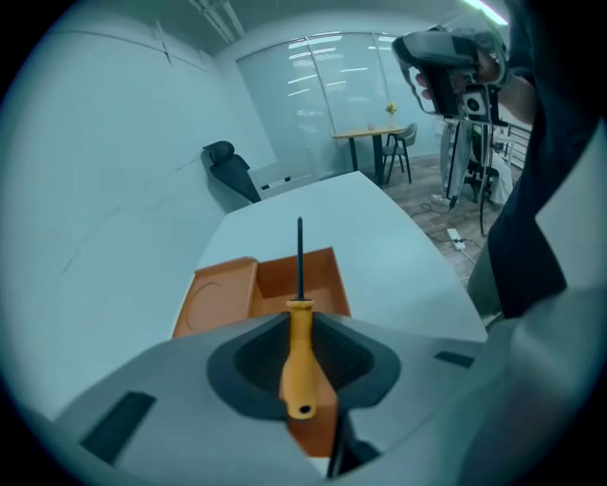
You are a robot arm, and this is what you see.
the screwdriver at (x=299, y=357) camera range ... 4 inches
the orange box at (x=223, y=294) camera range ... 8 inches
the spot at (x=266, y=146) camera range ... 81 inches
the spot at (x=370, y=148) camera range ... 82 inches
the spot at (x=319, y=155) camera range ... 89 inches
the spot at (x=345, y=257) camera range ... 10 inches
